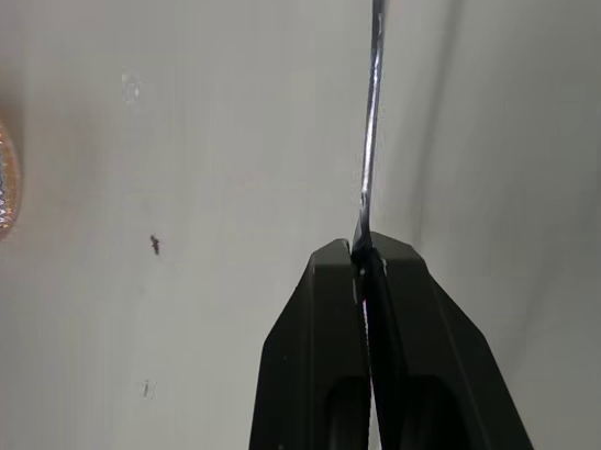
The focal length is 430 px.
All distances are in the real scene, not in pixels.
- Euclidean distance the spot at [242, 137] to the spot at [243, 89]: 16mm
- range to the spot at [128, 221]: 177mm
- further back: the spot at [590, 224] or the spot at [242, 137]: The spot at [242, 137]
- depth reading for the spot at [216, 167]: 157mm
